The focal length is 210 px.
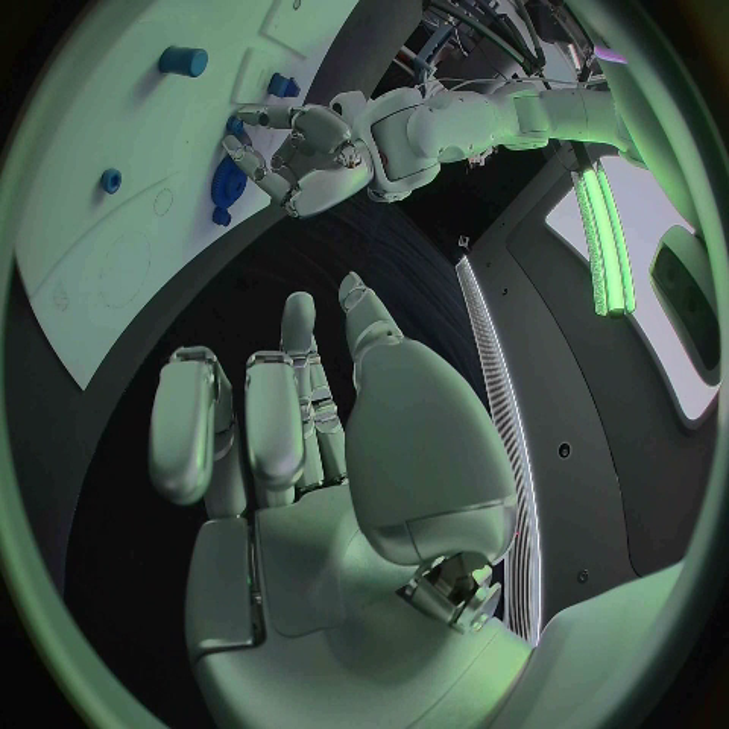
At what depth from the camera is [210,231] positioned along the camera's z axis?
8.62 inches

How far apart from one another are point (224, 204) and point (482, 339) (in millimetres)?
2442

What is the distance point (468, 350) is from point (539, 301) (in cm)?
85.4

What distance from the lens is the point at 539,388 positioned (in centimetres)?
128.9

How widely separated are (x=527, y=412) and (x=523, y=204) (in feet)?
7.78

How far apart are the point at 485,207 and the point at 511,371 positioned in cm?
213.5

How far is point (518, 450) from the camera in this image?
1.27 meters

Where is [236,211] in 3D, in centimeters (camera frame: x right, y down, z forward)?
(-19.6, -19.5, 25.7)

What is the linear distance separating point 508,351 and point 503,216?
1.85 m

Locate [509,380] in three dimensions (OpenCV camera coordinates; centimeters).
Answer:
(139.2, 11.9, 158.8)

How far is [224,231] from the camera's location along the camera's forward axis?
0.25 meters

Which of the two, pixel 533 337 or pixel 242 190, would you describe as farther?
pixel 533 337

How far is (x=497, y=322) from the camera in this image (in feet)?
6.33

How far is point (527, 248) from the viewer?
1.75 meters

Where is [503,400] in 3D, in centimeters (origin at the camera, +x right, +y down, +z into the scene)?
(132.3, 26.3, 158.7)

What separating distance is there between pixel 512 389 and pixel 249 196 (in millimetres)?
2052

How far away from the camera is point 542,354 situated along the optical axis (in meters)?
1.34

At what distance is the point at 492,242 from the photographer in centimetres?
233.6

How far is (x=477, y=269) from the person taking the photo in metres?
2.48
